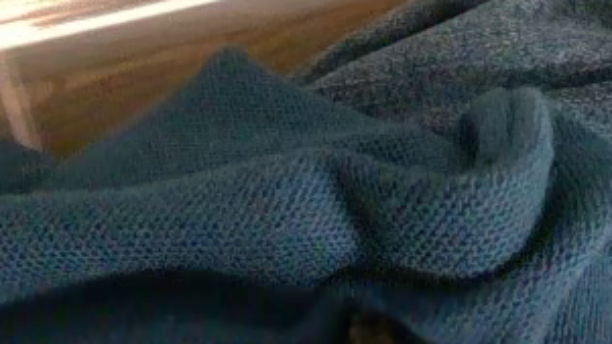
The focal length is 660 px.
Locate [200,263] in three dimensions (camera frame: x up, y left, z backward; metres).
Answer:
(-0.012, 0.014, -0.094)

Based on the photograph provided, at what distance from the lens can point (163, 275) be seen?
98 millimetres

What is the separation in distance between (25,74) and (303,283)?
117mm

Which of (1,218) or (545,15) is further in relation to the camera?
(545,15)

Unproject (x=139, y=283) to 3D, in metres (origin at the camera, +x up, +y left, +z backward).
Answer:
(-0.016, 0.023, -0.099)

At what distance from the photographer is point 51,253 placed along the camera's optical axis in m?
0.095

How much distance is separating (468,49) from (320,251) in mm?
64

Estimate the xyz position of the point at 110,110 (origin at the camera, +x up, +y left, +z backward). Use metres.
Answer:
(0.016, 0.050, -0.177)

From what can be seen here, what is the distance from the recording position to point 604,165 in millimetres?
100

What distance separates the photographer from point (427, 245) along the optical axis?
8.7 centimetres

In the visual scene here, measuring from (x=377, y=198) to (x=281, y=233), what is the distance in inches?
0.54

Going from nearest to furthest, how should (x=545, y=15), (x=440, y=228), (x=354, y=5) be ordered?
1. (x=440, y=228)
2. (x=545, y=15)
3. (x=354, y=5)

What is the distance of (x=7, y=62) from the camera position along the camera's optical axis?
0.579 ft

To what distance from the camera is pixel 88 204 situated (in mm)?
97

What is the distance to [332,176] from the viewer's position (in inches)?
3.63

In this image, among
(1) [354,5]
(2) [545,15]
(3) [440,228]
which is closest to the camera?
(3) [440,228]

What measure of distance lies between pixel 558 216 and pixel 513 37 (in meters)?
0.052

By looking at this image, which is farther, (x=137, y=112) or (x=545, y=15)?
(x=137, y=112)

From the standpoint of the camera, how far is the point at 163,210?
93 mm

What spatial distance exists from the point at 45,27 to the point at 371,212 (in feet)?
0.394

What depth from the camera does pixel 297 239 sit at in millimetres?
91

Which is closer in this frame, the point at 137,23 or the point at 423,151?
the point at 423,151
